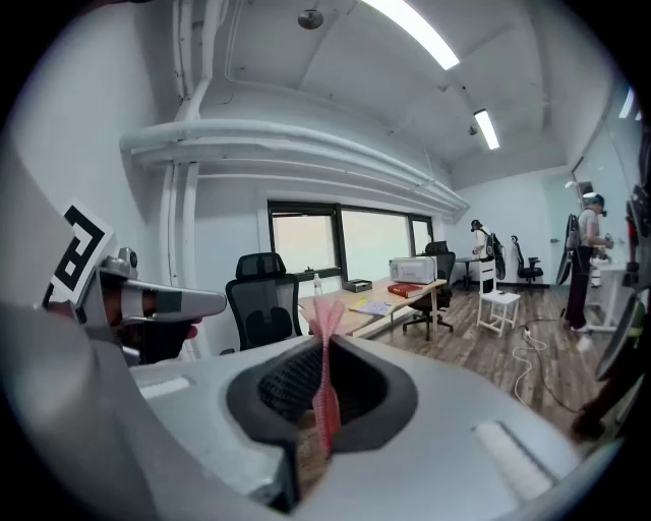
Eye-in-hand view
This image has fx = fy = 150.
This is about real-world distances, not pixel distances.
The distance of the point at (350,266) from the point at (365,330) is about 0.93 meters.
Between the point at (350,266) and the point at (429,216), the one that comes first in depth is the point at (350,266).
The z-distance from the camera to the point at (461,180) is 3.17 meters.
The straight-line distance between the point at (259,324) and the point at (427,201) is 3.59 meters.
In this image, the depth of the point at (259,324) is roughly 0.99 meters.
